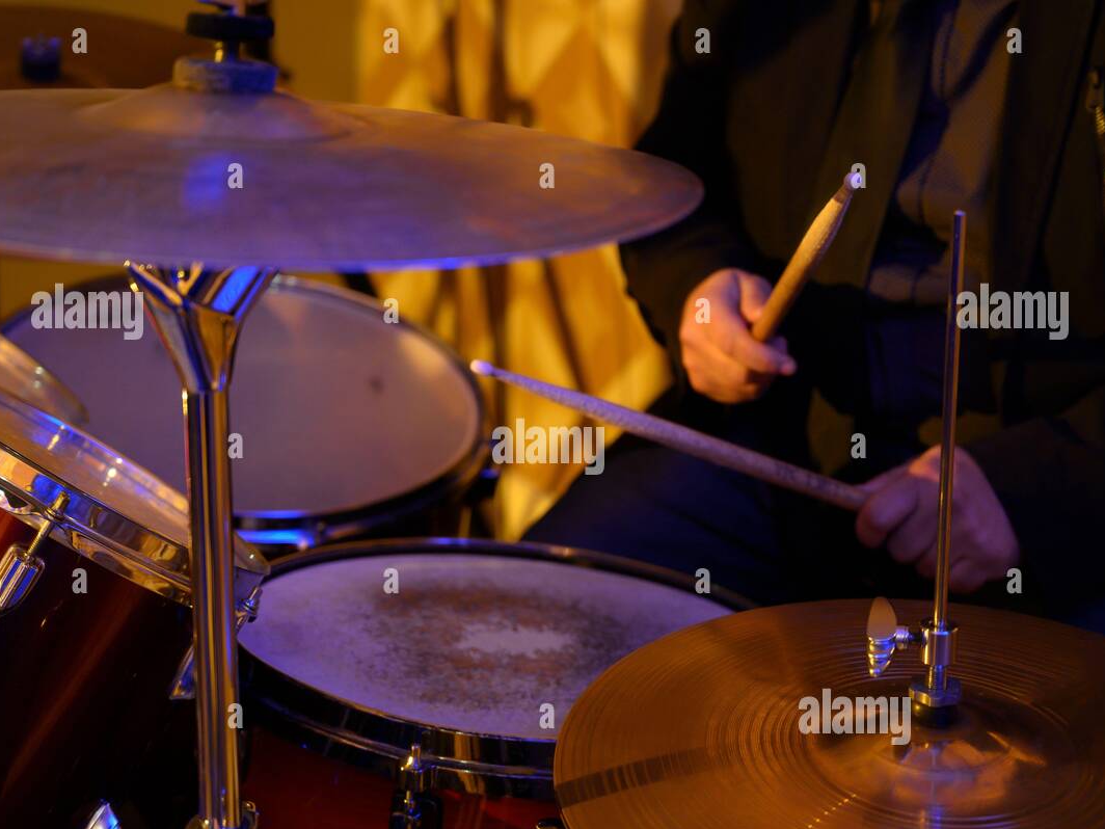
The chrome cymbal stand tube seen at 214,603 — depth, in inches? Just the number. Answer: 48.0
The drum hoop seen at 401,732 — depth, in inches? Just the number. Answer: 55.1
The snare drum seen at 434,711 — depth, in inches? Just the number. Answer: 57.6
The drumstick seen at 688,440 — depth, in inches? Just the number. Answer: 64.2
